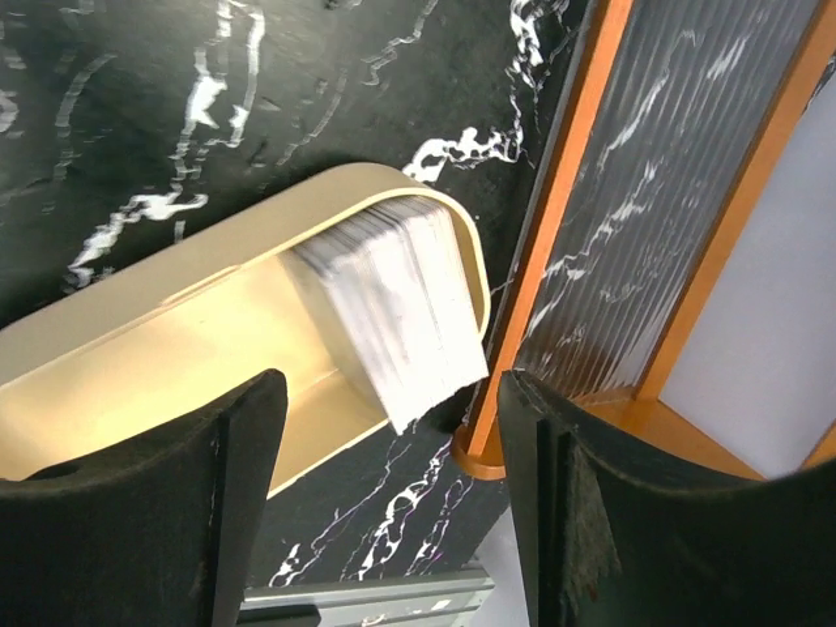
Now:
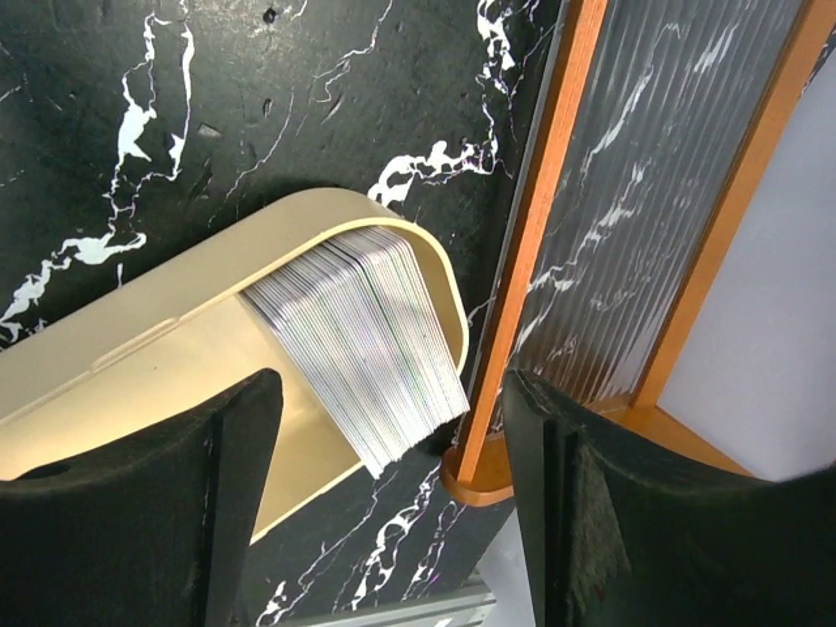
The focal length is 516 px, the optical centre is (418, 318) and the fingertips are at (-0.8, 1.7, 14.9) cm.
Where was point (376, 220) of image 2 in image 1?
[416, 190]
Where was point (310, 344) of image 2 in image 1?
[353, 297]
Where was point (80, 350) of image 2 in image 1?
[141, 295]
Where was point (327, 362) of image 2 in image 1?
[366, 316]
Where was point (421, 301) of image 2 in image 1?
[454, 266]
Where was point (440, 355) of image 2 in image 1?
[466, 318]
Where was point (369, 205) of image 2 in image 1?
[407, 179]
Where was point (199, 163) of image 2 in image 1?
[258, 134]
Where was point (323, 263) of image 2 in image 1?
[368, 225]
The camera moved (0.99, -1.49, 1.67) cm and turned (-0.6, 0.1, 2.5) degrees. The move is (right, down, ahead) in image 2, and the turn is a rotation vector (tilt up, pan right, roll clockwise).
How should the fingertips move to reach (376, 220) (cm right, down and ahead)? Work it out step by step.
In image 1: (416, 190)
Lens distortion: small
With the camera's turn undone = (416, 190) rotated by (0.6, -0.1, -2.5) degrees = (409, 184)
Shift in y = 184 − 220 = -36 px
Pixels from centre = 184 − 318 = -134 px
Depth = (focal length × move down − pixels from centre × move ahead) / shift = (516 × (-1.49) − (-134) × 1.67) / (-36) = (-768.84 − (-223.78)) / (-36) = -545.06 / (-36) = 15.1 cm
Right of the camera = (x − centre x) × depth / focal length = (376 − 418) × 15.1 / 516 = -1.2 cm
Down from the camera = (y − centre y) × depth / focal length = (220 − 318) × 15.1 / 516 = -2.9 cm
From the fingertips = (right, down, depth) − fingertips = (-1.2, -2.9, 15.1) − (-0.8, 1.7, 14.9) = (-0.4, -4.6, 0.2) cm
Between the fingers? no
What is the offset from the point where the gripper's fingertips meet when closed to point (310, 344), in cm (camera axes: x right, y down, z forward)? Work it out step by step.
In image 1: (353, 297)
Lens distortion: small
With the camera's turn undone = (353, 297) rotated by (0.6, -0.1, -2.5) degrees = (351, 294)
Shift in y = 294 − 344 = -50 px
Pixels from centre = 294 − 318 = -24 px
Depth = (focal length × move down − pixels from centre × move ahead) / shift = (516 × (-1.49) − (-24) × 1.67) / (-50) = (-768.84 − (-40.08)) / (-50) = -728.76 / (-50) = 14.6 cm
Right of the camera = (x − centre x) × depth / focal length = (310 − 418) × 14.6 / 516 = -3.1 cm
Down from the camera = (y − centre y) × depth / focal length = (344 − 318) × 14.6 / 516 = 0.7 cm
From the fingertips = (right, down, depth) − fingertips = (-3.1, 0.7, 14.6) − (-0.8, 1.7, 14.9) = (-2.3, -1.0, -0.3) cm
Between the fingers? maybe
